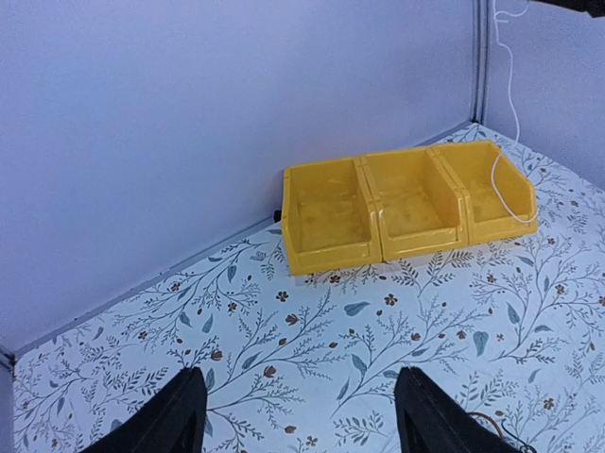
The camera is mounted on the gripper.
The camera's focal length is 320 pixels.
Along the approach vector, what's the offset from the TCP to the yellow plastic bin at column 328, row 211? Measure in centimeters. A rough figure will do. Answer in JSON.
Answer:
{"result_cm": 42}
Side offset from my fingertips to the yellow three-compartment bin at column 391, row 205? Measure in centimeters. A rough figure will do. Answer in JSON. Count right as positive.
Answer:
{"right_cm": 15}
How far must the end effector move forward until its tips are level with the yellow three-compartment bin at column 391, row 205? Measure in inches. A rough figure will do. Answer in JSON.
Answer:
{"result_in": 16}
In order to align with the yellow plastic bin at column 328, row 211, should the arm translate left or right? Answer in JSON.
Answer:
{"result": "right"}
